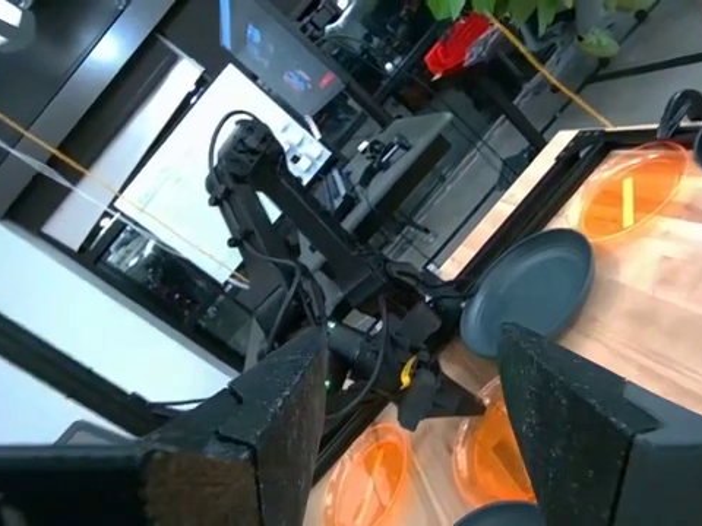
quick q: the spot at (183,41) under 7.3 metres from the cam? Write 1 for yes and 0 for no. 1
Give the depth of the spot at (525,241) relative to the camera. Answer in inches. 25.6 inches
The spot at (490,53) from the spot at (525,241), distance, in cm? 198.0 centimetres
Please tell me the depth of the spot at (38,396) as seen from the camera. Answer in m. 2.877 metres
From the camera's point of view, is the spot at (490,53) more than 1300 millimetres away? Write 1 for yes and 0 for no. 1
